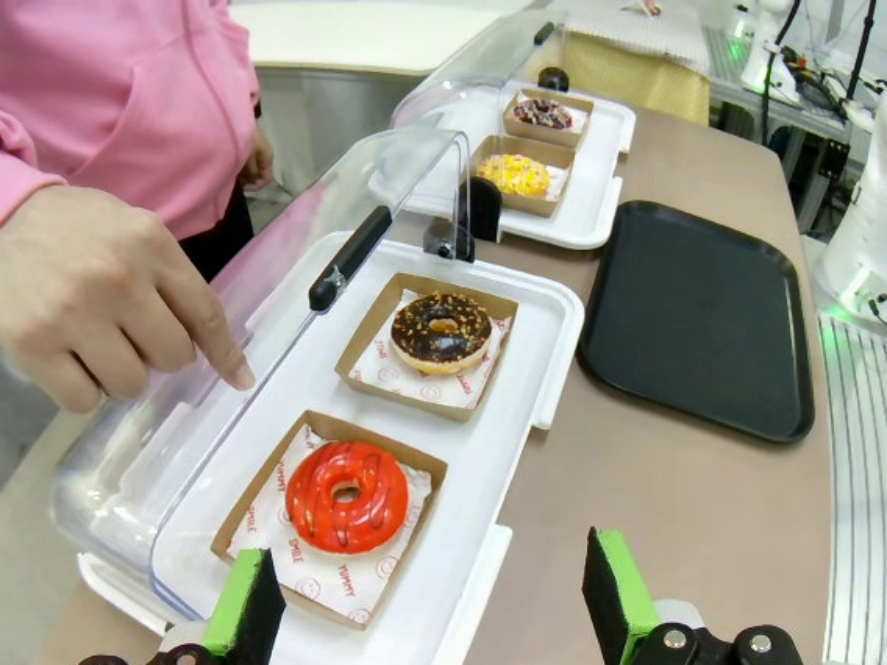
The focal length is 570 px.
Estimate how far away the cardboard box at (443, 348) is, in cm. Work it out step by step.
True size ≈ 13.8 cm
Edge pixels: (360, 323), (500, 365)
Size in pixels = √((500 - 360)² + (365 - 323)²) = 146 px
Depth = focal length × true size / size in pixels = 570 × 13.8 / 146 = 53.9 cm
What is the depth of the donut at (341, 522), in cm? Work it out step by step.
True size ≈ 9.0 cm
Edge pixels: (286, 497), (406, 497)
Size in pixels = 406 - 286 = 120 px
Depth = focal length × true size / size in pixels = 570 × 9.0 / 120 = 42.8 cm
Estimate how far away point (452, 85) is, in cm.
61.2
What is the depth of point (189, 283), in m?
0.24
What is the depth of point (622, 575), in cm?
11.3
